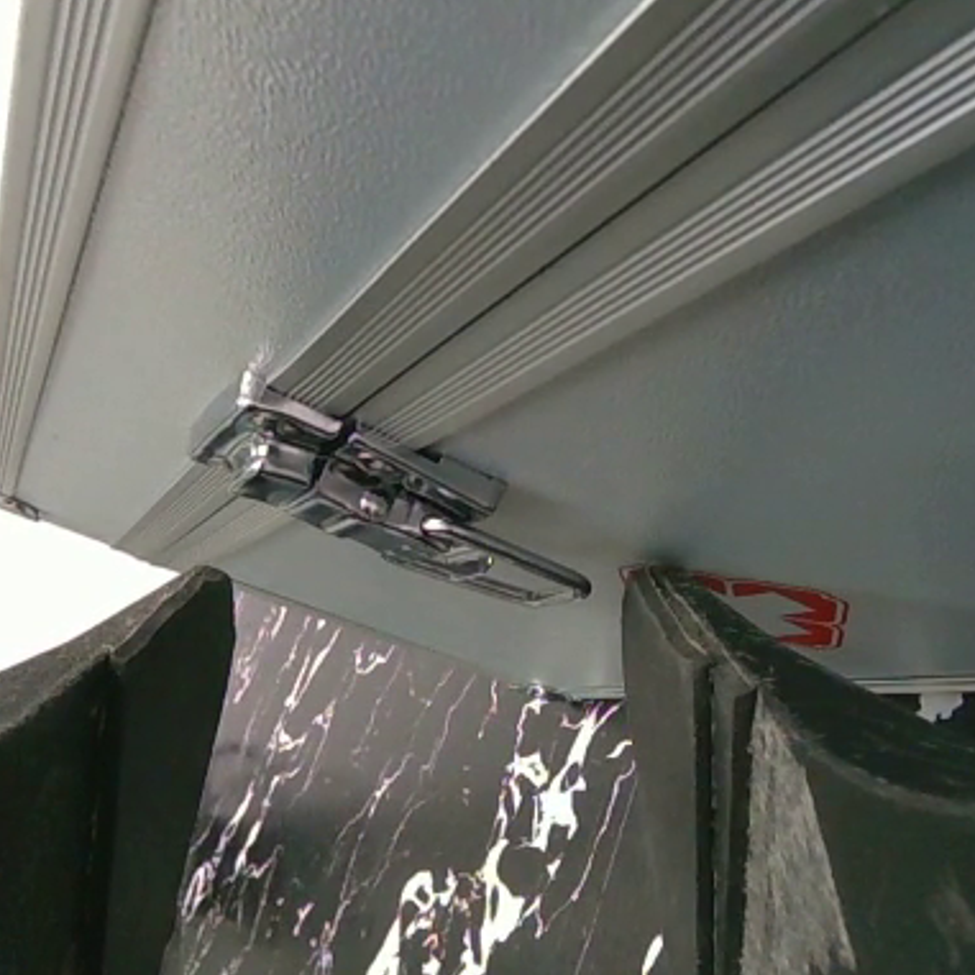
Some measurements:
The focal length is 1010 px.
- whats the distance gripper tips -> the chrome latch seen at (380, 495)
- roughly 18mm
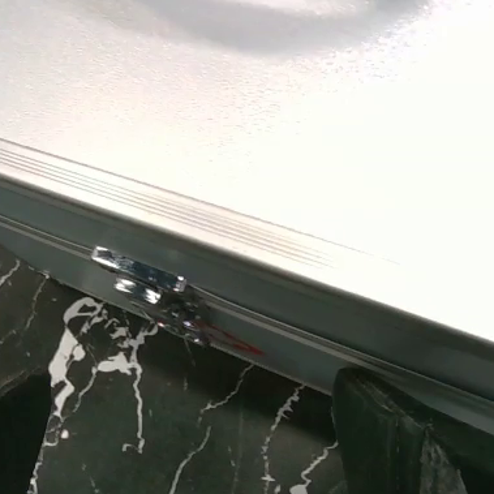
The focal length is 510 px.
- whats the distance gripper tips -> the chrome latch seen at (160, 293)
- roughly 28mm
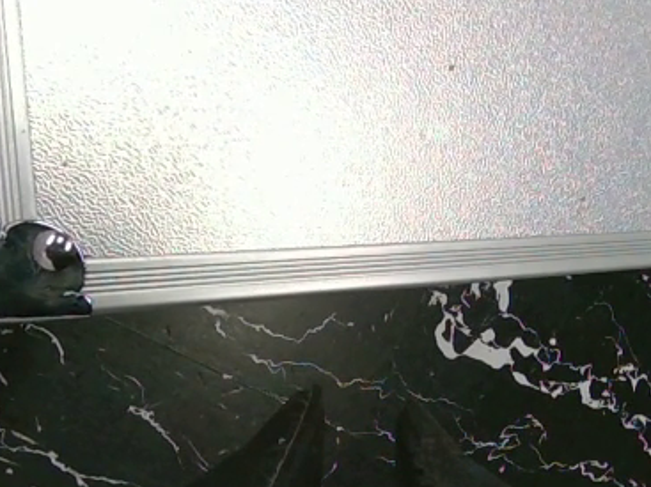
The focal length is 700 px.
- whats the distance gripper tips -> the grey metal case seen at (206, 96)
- roughly 71mm
